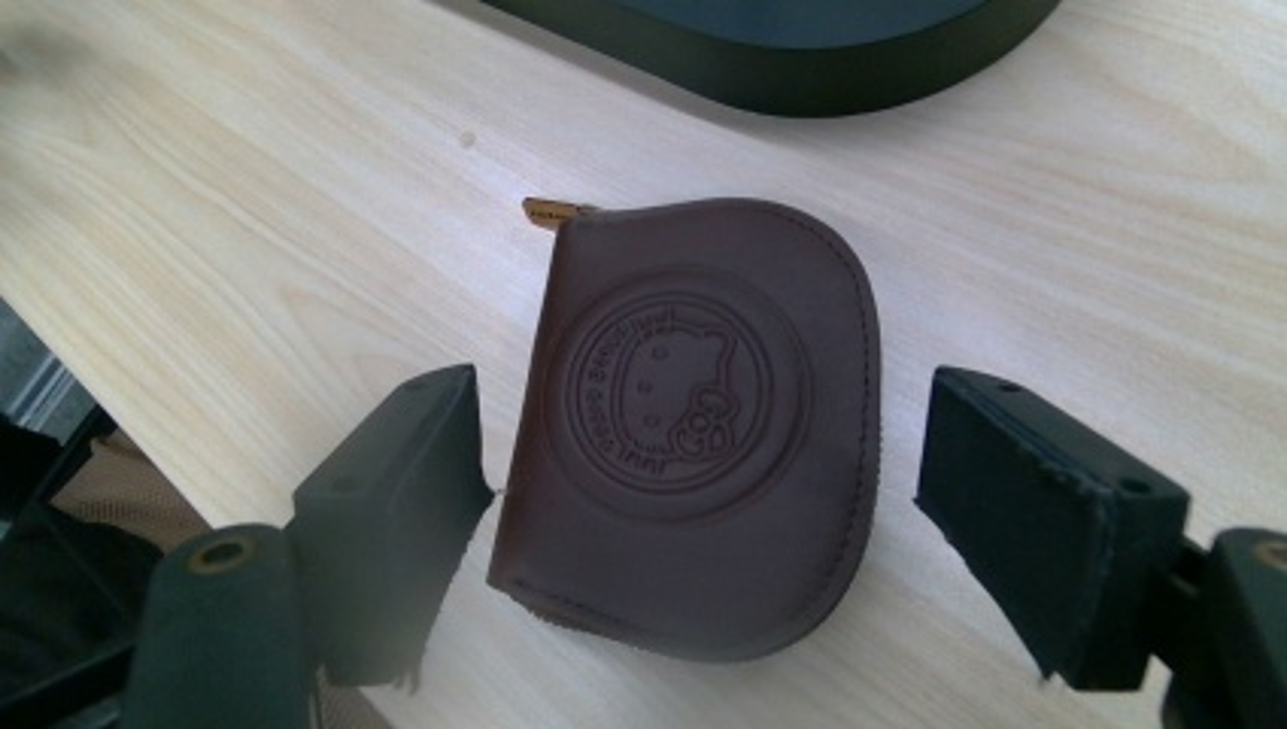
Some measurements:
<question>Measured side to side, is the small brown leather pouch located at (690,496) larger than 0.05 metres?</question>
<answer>Yes</answer>
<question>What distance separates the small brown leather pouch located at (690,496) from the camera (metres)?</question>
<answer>0.146 metres</answer>
